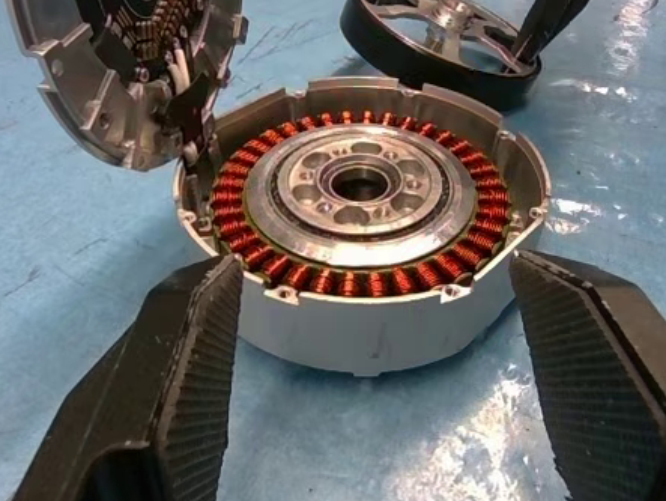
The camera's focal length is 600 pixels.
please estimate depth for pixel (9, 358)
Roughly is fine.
Approximately 14cm.

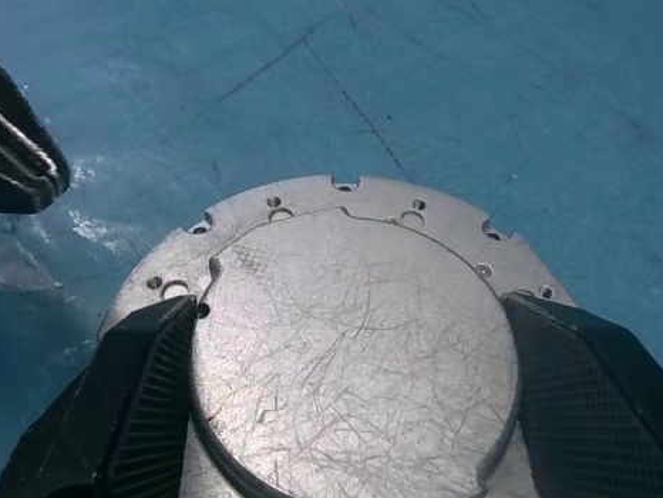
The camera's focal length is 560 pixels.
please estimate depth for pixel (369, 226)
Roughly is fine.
Approximately 11cm.

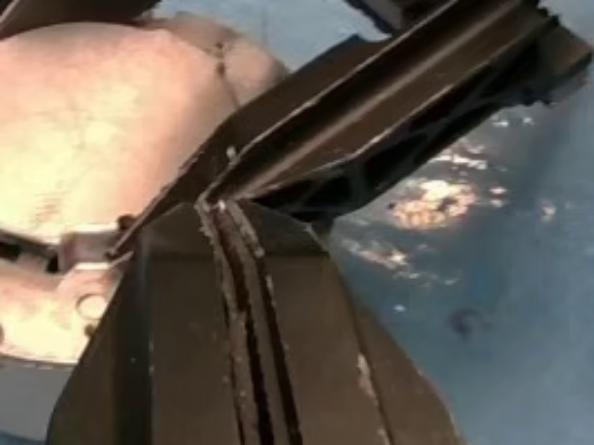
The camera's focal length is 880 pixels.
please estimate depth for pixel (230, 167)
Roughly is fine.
Approximately 13cm.

